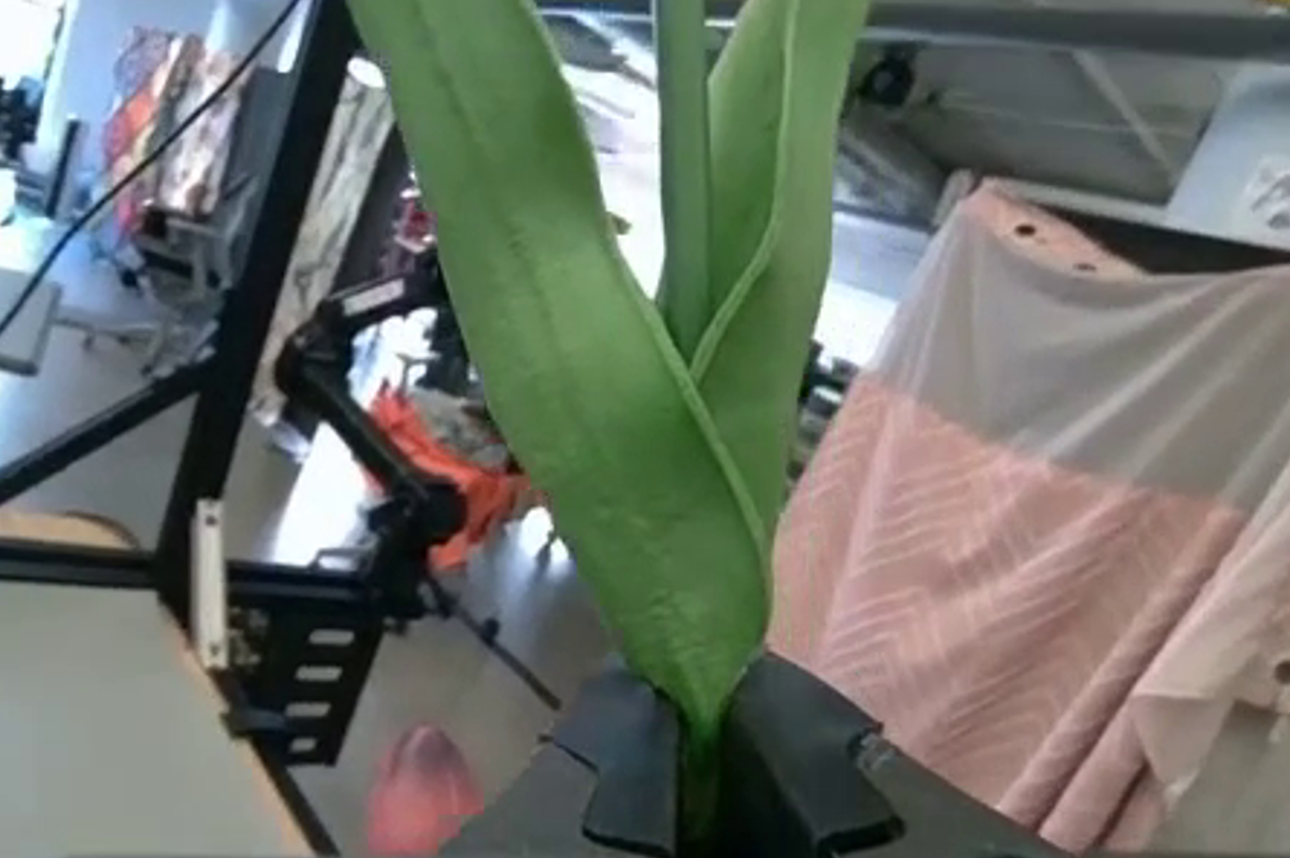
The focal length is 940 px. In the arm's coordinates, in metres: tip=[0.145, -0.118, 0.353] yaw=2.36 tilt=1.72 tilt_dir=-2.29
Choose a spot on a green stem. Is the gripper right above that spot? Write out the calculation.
Green stem: pixel (697, 163)
Going straight down, the gripper lands at: (671, 674)
Gap right in the image ≈ -0.020 m, after correcting for the viewing angle (in raw pixels, the point is right of the landing spot)
Gap up in the image ≈ -0.003 m
Image right, in the arm's axes = (cos(yaw), sin(yaw)) = (cos(2.36), sin(2.36)) = (-0.710, 0.704)
Image up, in the arm's axes = (-sin(yaw), cos(yaw)) = (-0.704, -0.710)
Move = gap right × image right + gap up × image up = -0.020 × (-0.710, 0.704) + (-0.003) × (-0.704, -0.710) = (0.016, -0.012) m
Target = tip + move = (0.145, -0.118) + (0.016, -0.012) = (0.161, -0.130) m
Distance to move = √(0.016² + (-0.012)²) = 0.02000 m
Lined up (within 0.02 m)? 0.02000 ≥ 0.02, so no
